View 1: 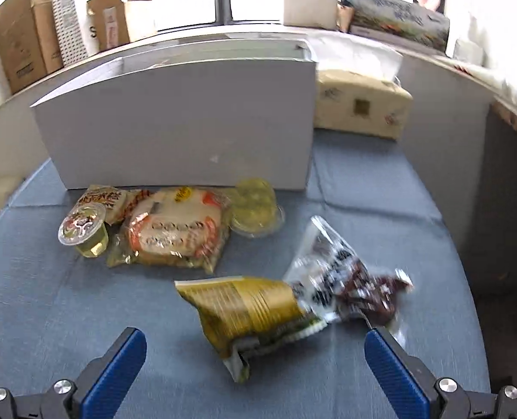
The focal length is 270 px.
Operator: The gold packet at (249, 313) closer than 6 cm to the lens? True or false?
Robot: false
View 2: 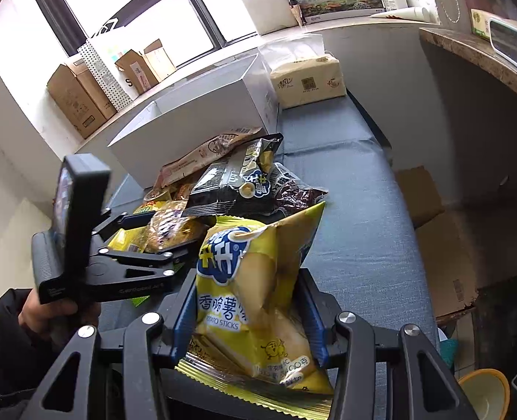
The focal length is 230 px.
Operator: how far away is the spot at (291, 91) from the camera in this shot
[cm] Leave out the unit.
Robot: 38.7
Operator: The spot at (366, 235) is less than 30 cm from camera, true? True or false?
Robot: true
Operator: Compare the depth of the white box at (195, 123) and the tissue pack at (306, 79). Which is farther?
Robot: tissue pack
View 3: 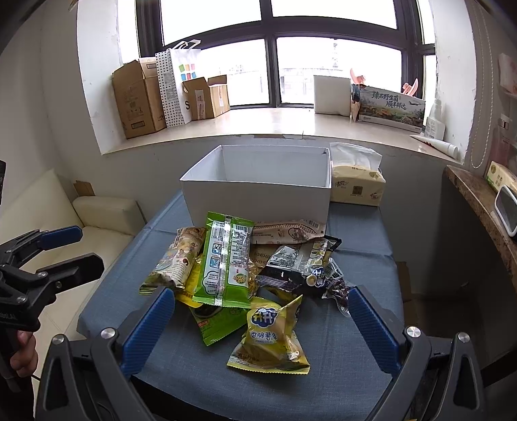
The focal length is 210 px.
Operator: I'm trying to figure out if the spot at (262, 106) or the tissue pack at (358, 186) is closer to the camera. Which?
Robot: tissue pack at (358, 186)
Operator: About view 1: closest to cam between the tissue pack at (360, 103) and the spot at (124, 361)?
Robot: spot at (124, 361)
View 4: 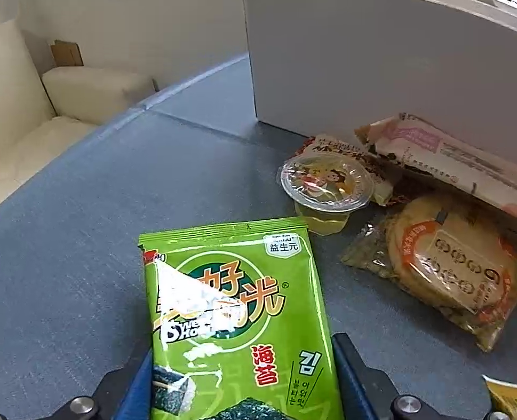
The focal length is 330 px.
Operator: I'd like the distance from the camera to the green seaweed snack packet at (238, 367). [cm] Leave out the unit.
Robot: 9.8
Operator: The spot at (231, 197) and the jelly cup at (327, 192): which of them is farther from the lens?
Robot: spot at (231, 197)
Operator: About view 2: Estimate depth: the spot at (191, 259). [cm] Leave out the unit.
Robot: 23.1
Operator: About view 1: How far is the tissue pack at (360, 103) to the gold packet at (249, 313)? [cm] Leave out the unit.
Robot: 30.6
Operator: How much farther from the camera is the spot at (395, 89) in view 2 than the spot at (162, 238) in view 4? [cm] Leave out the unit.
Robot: 30.7
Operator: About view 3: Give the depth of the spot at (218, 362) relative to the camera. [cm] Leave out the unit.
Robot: 22.4
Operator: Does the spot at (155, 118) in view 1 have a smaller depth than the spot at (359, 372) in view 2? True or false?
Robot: false
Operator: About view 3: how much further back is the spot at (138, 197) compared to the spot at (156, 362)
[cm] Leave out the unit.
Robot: 65.8
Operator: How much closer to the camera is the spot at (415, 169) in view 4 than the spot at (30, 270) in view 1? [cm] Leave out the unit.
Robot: 3.0
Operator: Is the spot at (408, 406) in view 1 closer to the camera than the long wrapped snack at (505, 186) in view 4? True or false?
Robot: true
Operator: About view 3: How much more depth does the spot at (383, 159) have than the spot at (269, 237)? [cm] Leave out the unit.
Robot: 17.1
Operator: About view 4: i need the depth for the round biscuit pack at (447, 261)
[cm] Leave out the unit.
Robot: 13.6
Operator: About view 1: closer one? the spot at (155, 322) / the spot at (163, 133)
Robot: spot at (155, 322)
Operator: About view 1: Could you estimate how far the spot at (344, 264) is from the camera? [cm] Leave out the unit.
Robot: 16.1
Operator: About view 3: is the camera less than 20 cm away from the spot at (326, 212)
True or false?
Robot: false
